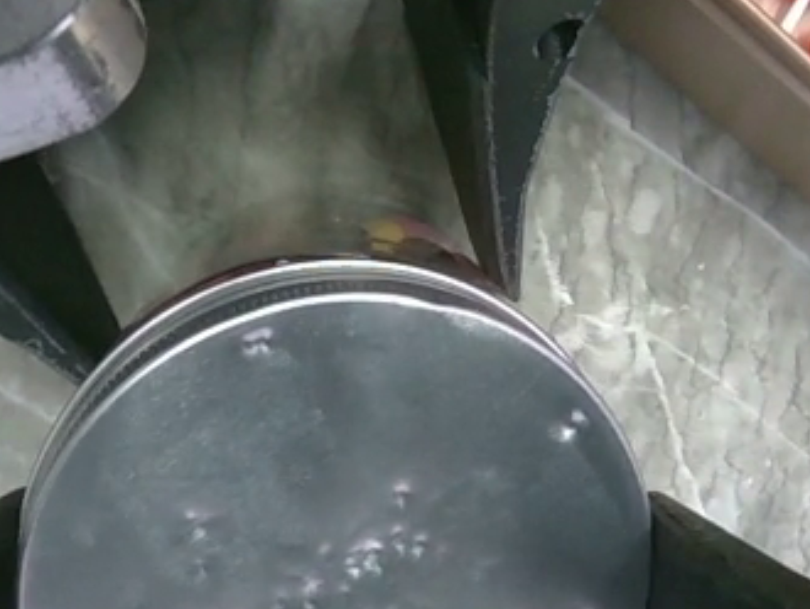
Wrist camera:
How far from the camera would you say the round silver lid is? Use centimetres. Digits only.
12
